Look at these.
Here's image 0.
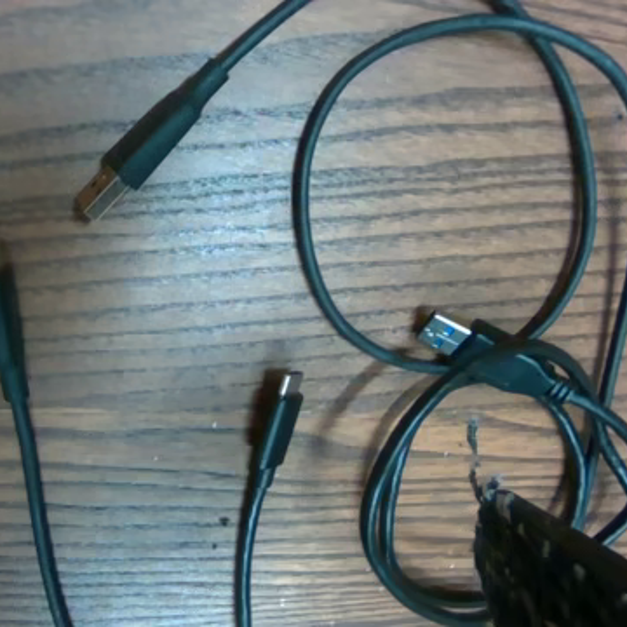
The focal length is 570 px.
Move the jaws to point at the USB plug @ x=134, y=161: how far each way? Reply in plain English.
Shift 0.024 metres left and 0.045 metres up.
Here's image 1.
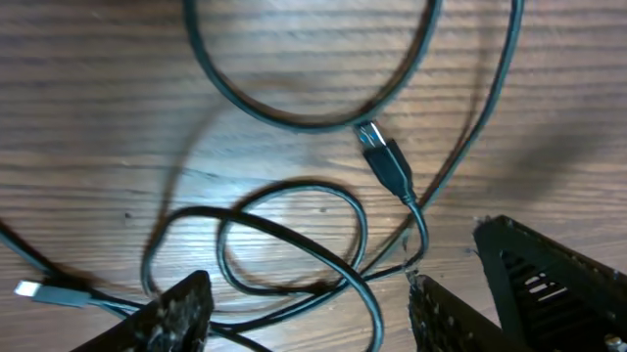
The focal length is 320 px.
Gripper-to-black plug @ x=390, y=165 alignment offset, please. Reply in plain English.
It needs 0.040 metres right and 0.006 metres up.
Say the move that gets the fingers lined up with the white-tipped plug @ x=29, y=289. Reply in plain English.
Approximately 0.143 metres left and 0.050 metres down.
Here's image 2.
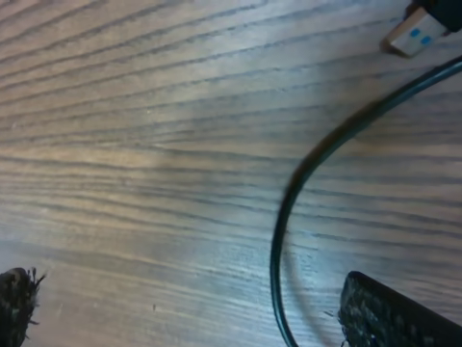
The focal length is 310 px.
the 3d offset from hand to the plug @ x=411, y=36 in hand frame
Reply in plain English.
I'd say 0.071 metres right, 0.069 metres up and 0.037 metres forward.
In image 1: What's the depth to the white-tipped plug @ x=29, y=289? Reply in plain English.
Roughly 0.160 metres from the viewpoint.
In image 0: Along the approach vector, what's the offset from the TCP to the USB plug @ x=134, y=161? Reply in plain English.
It's 0.070 metres.
